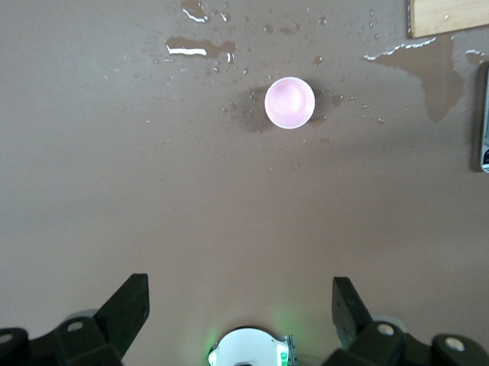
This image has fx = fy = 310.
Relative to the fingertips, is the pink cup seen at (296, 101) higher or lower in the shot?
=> In the shot, the pink cup seen at (296, 101) appears higher than the fingertips.
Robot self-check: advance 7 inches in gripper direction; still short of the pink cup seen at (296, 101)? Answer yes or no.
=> yes
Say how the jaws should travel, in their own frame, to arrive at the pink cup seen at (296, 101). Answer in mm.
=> Shift 66 millimeters to the right, 150 millimeters up and 343 millimeters forward.
